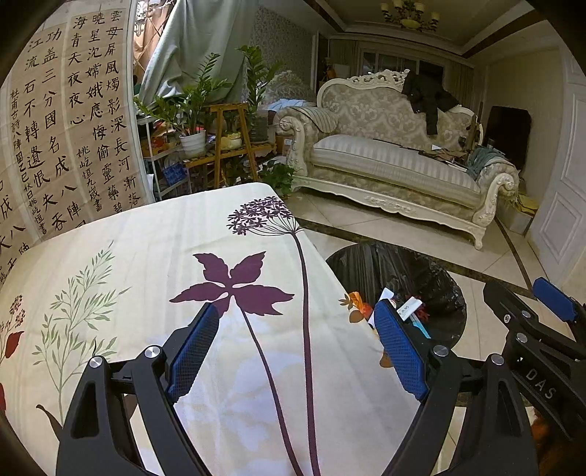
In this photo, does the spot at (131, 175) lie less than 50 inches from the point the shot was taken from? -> yes
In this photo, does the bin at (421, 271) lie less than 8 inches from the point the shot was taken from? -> no
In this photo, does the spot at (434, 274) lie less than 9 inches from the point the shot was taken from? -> no
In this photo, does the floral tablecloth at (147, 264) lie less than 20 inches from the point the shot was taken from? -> yes
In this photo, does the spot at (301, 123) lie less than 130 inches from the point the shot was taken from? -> yes
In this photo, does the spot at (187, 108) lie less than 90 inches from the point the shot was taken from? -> yes
